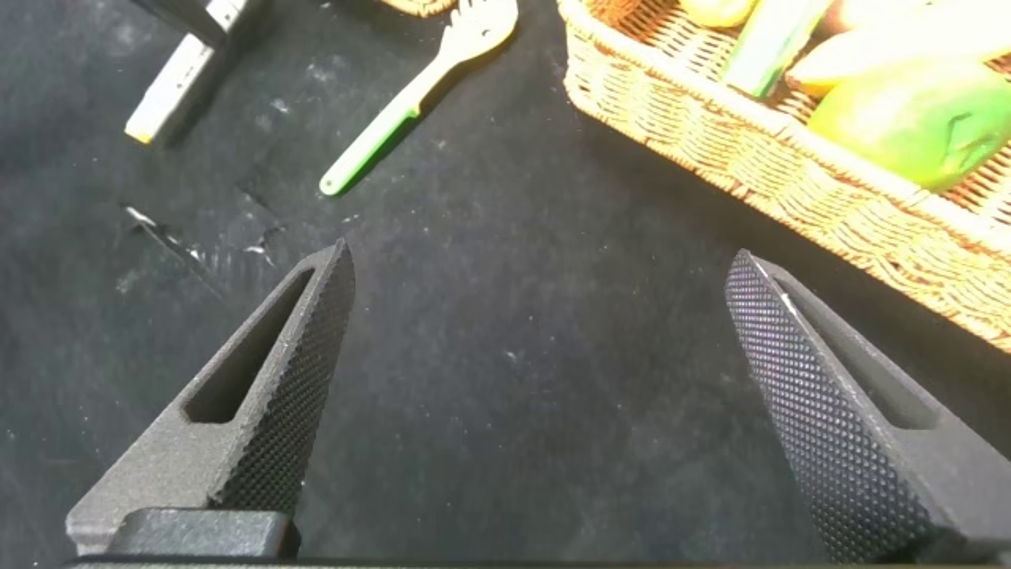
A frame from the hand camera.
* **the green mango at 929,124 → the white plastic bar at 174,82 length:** 44.3cm
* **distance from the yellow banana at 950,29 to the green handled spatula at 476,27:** 25.7cm
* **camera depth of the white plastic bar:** 36.0cm
